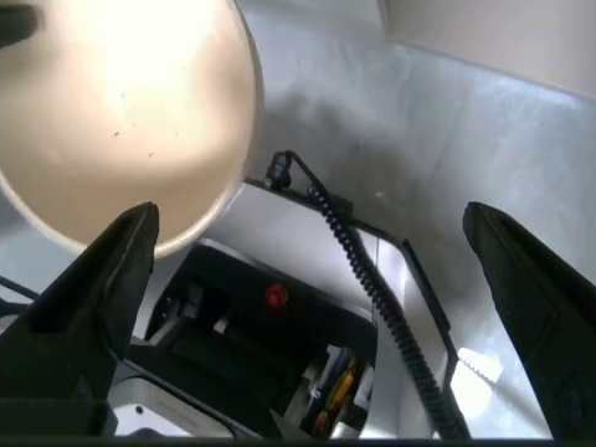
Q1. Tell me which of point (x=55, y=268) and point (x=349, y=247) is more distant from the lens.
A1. Between point (x=349, y=247) and point (x=55, y=268), the one that lies farther from the camera is point (x=55, y=268).

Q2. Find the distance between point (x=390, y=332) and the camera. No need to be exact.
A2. Point (x=390, y=332) has a depth from the camera of 0.49 metres.

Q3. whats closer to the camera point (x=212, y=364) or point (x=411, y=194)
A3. For point (x=212, y=364) versus point (x=411, y=194), closer to the camera is point (x=212, y=364).

